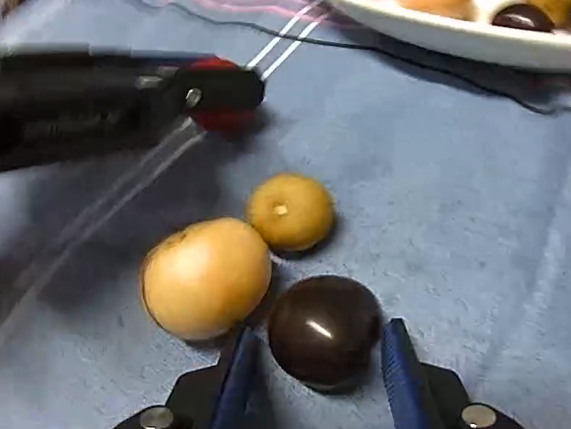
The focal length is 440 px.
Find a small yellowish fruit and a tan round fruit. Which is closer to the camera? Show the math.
Small yellowish fruit: at (289, 212), depth ≈ 13.5 cm
Tan round fruit: at (204, 276), depth ≈ 11.4 cm
Compare the depths: 11.4 < 13.5
Closer to the camera: tan round fruit
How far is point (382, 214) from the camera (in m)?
0.156
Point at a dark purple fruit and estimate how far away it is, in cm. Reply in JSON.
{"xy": [324, 328], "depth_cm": 10.7}
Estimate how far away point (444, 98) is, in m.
0.185
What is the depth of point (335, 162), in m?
0.174
